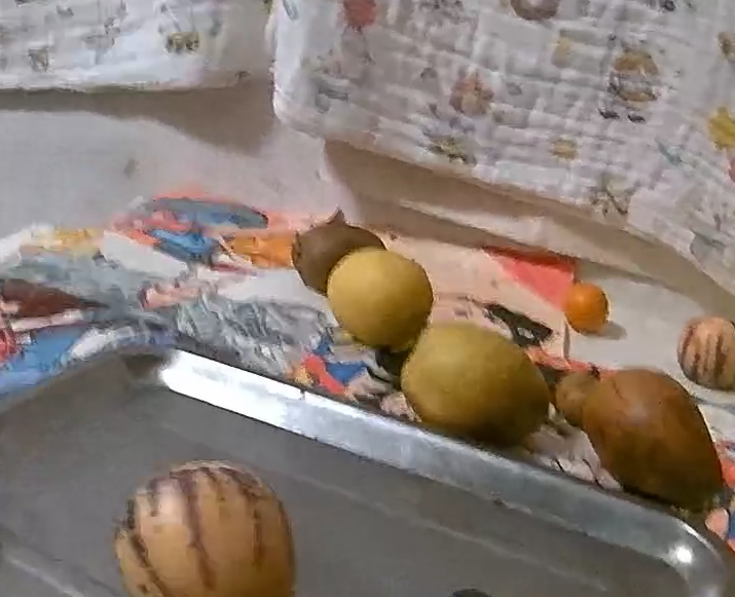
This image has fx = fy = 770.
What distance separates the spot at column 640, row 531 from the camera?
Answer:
Roughly 29.0 centimeters.
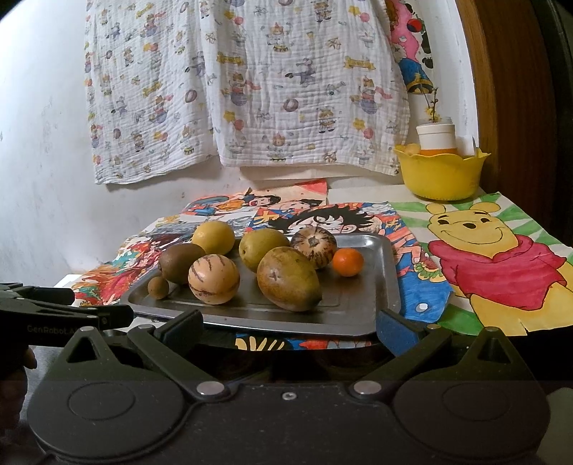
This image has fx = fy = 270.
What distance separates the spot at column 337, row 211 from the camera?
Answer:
Roughly 48.9 centimeters.
